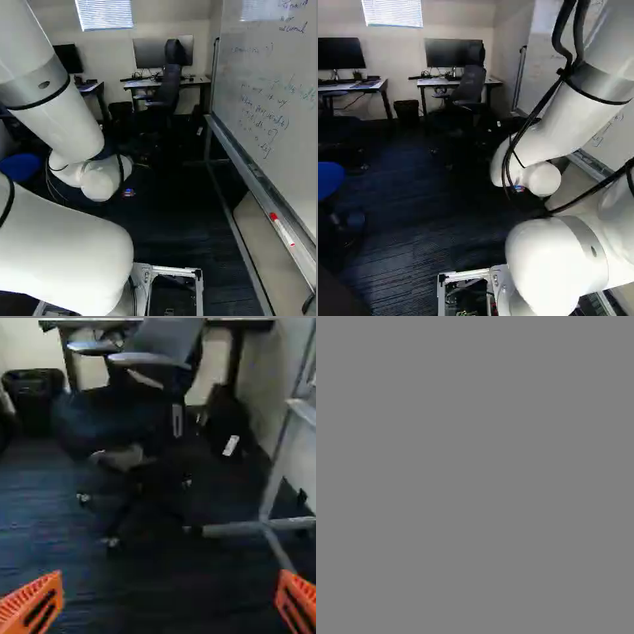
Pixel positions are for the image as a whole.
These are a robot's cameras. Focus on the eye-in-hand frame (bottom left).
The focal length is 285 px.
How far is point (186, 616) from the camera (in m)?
1.054
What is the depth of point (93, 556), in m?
1.263
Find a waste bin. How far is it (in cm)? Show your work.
Position in the image: (31, 400)
Opposite edges: (32, 370), (32, 435)
Size in the image = 435 - 370 = 65 px
True size ~ 43.4 cm
Depth = focal length * true size / size in the image = 285 * 43.4 / 65 = 190.3 cm
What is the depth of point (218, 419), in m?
1.973
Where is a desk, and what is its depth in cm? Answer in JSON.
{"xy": [249, 322], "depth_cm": 153.3}
